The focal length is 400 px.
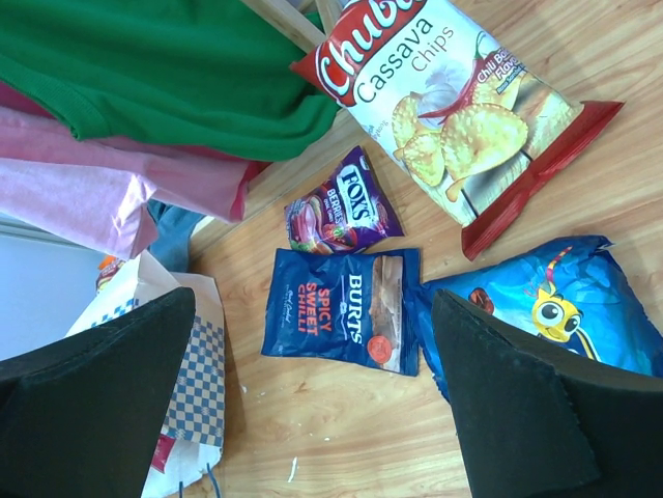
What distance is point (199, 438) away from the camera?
0.488 metres

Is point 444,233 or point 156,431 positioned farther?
point 444,233

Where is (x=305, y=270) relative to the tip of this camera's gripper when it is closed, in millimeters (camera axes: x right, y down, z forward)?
(-22, 9, 336)

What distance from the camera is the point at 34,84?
28.8cm

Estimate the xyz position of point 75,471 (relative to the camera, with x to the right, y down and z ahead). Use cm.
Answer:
(-5.1, 4.6, 8.1)

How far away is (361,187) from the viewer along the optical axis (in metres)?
0.486

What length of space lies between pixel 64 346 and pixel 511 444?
0.102 metres

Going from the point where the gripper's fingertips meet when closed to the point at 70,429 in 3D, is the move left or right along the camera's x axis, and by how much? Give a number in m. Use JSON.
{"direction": "left", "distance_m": 0.045}

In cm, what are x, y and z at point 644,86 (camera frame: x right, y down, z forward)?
(26.8, -13.5, 33.8)

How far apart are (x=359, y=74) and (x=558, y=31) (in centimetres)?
21.1

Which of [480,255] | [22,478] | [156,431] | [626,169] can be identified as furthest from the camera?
[480,255]

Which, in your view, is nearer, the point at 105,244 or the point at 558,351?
the point at 558,351

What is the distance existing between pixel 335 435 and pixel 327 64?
0.402m

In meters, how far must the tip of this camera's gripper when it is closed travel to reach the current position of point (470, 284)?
0.245

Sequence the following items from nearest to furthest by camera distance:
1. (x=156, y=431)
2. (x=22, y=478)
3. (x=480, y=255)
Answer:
(x=22, y=478)
(x=156, y=431)
(x=480, y=255)

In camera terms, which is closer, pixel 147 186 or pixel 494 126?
pixel 147 186

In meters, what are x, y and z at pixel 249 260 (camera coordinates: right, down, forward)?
(-0.126, 0.023, 0.638)

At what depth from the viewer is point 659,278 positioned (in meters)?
0.309

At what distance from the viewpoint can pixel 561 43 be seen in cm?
38.8

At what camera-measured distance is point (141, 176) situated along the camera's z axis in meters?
0.309

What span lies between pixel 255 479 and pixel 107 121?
1.571 ft

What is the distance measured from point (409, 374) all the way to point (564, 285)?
0.600 feet

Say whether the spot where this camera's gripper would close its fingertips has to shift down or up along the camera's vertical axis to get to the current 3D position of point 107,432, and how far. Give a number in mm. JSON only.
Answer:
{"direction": "down", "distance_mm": 23}

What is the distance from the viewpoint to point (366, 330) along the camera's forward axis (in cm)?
44.4

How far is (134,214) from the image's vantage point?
0.339m

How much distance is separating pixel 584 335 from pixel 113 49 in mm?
448

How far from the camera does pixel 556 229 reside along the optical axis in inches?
14.22
